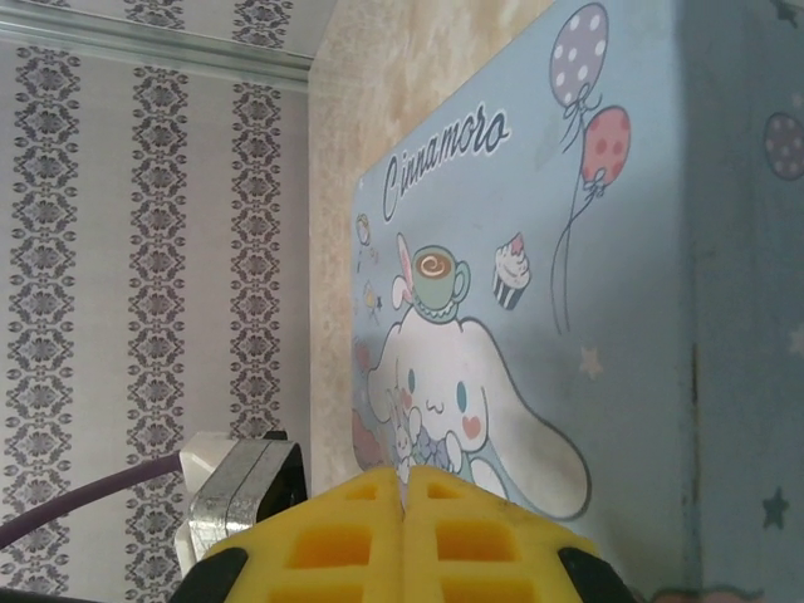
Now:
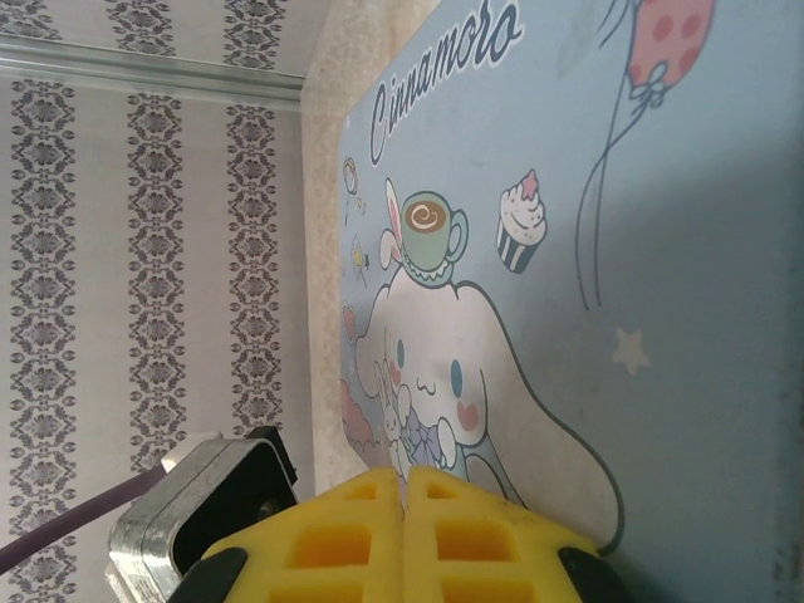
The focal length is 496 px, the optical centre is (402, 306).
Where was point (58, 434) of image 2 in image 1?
[54, 404]
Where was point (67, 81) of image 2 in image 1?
[73, 49]
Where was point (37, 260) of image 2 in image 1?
[37, 229]
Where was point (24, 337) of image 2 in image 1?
[23, 306]
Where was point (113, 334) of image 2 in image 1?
[112, 307]
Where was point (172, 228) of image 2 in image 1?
[175, 203]
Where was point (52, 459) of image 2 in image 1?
[47, 429]
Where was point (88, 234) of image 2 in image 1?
[90, 205]
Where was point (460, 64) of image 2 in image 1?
moved
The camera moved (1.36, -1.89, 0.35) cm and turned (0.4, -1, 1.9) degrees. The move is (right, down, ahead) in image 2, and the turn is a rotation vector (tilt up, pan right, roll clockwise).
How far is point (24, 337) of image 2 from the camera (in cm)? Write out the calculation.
Same point in image 1: (23, 306)
Lens distortion: small
Without the rotation = (23, 306) rotated by (-0.4, 1, -1.9) degrees = (37, 322)
Shift in y = 322 - 337 = -15 px
Pixels from centre = 322 - 306 = 16 px
Depth = (focal length * move down - pixels from centre * move ahead) / shift = (496 * (-1.89) - 16 * 0.35) / (-15) = (-937.44 - 5.6) / (-15) = -943.04 / (-15) = 62.9 cm
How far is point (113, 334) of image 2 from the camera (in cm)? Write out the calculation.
Same point in image 1: (112, 307)
Lens distortion: small
Without the rotation = (112, 307) rotated by (-0.4, 1, -1.9) degrees = (124, 320)
Shift in y = 320 - 334 = -14 px
Pixels from centre = 320 - 306 = 14 px
Depth = (focal length * move down - pixels from centre * move ahead) / shift = (496 * (-1.89) - 14 * 0.35) / (-14) = (-937.44 - 4.9) / (-14) = -942.34 / (-14) = 67.3 cm
